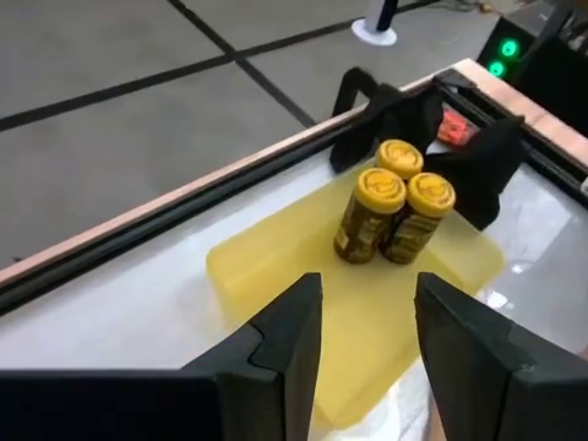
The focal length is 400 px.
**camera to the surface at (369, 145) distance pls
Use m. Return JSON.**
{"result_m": 0.526}

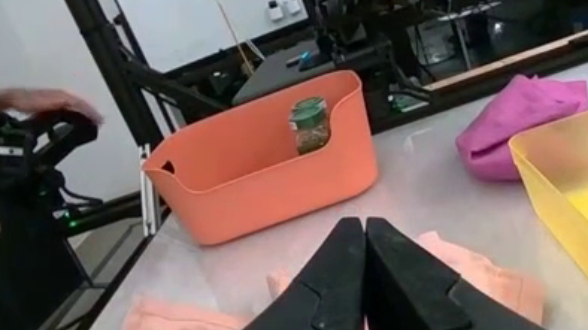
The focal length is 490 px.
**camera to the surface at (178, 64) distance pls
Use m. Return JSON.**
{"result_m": 3.604}

